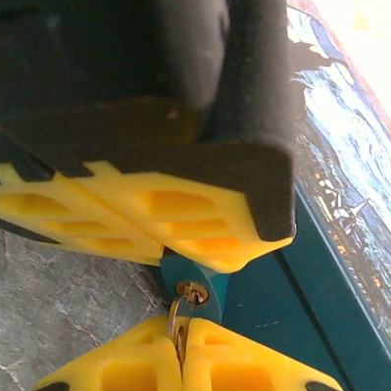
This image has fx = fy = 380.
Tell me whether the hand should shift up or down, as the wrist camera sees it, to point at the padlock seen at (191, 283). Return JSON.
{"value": "up"}
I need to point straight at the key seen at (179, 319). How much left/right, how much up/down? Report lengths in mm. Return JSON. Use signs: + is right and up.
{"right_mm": -2, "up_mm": 7}
